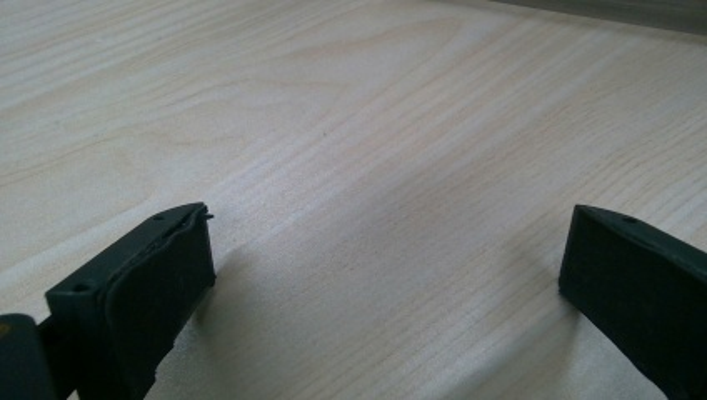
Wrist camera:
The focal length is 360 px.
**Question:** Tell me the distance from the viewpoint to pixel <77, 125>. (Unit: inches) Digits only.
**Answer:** 4.8

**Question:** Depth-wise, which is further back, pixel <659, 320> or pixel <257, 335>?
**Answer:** pixel <257, 335>

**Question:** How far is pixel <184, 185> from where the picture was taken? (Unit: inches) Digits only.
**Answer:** 4.4

